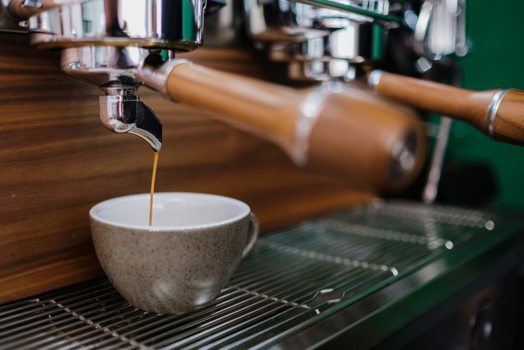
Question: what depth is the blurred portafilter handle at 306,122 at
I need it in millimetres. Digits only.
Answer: 251

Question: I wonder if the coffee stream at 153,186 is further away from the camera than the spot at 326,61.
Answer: No

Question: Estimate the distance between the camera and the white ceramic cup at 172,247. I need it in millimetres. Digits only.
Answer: 336

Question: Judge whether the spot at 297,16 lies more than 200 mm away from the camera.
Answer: Yes

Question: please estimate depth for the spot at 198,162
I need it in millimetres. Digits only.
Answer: 493

